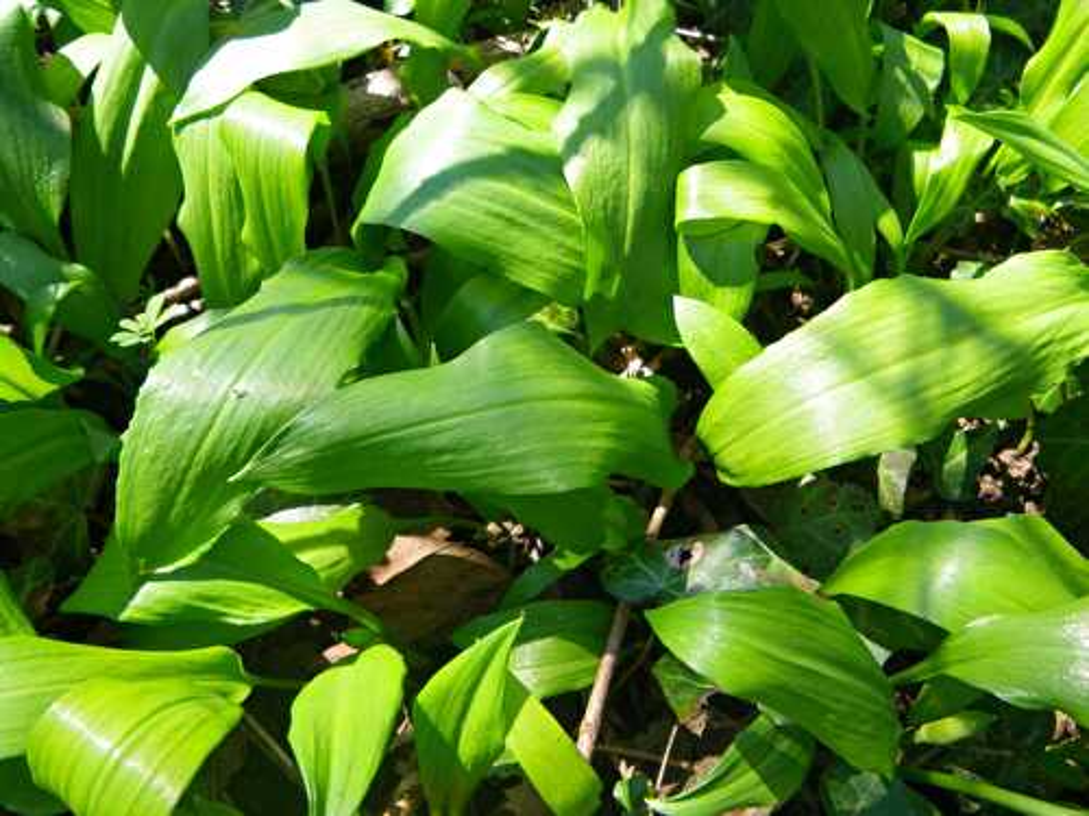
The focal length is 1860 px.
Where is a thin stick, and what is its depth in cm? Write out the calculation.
Position in the image: (271, 747)
Endpoints: (242, 712), (299, 782)
Span in pixels = √((299 - 242)² + (782 - 712)²) = 90 px
Real span ≈ 3.1 cm
Distance = focal length × real span / span in pixels = 1860 × 3.1 / 90 = 64.1 cm
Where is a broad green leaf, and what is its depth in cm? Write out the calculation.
Position in the image: (480, 425)
Endpoints: (236, 477), (671, 408)
Span in pixels = √((671 - 236)² + (477 - 408)²) = 440 px
Real span ≈ 14.2 cm
Distance = focal length × real span / span in pixels = 1860 × 14.2 / 440 = 60.0 cm
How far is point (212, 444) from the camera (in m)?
0.601
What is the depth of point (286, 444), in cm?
58.7
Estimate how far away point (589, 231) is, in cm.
65.6
